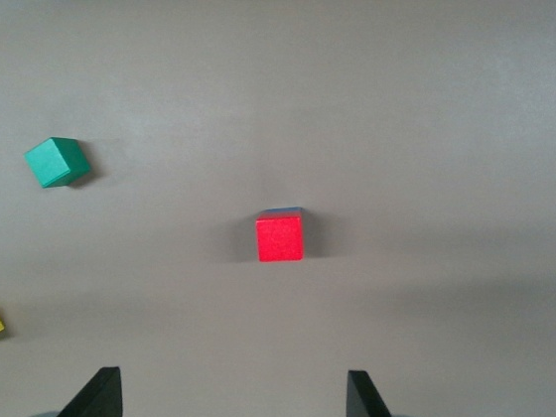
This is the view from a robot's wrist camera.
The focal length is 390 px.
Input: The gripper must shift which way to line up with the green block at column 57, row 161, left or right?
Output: left
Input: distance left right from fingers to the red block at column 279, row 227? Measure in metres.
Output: right by 0.031 m
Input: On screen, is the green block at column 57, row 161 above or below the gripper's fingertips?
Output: above
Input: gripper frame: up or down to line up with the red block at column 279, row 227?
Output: up
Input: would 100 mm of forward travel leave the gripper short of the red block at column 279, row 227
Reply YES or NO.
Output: YES
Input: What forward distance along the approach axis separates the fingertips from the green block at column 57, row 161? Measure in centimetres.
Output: 33.5 cm
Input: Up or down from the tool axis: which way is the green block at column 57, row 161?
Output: up
